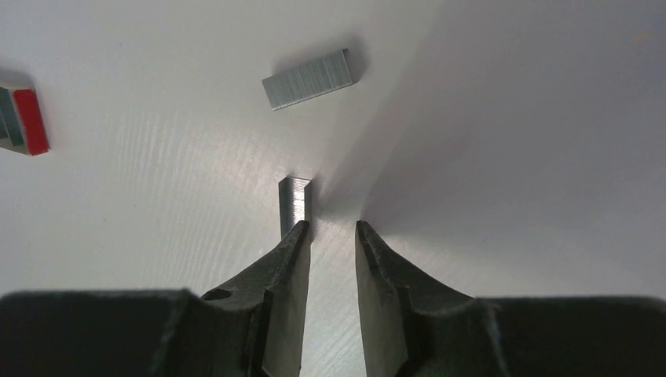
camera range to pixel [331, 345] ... 188 mm.
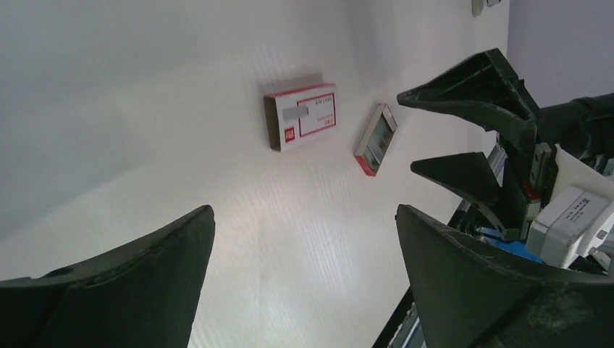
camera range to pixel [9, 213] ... 126 mm.
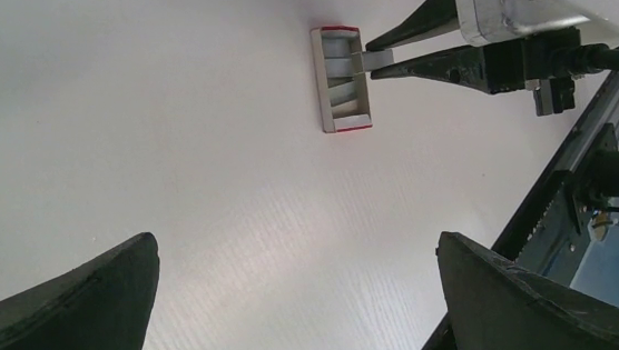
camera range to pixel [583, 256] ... 642 mm.
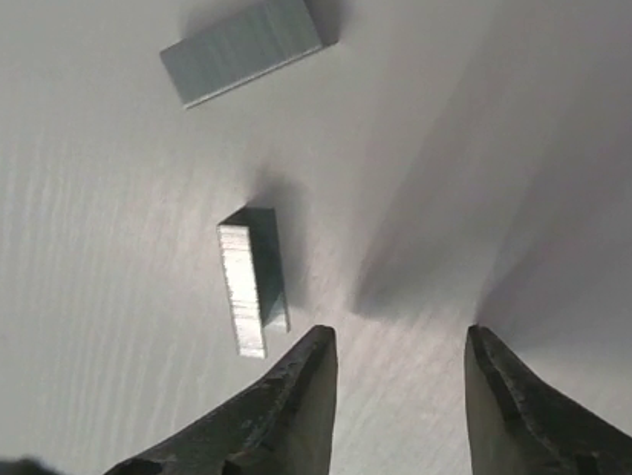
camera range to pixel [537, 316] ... 138 mm.
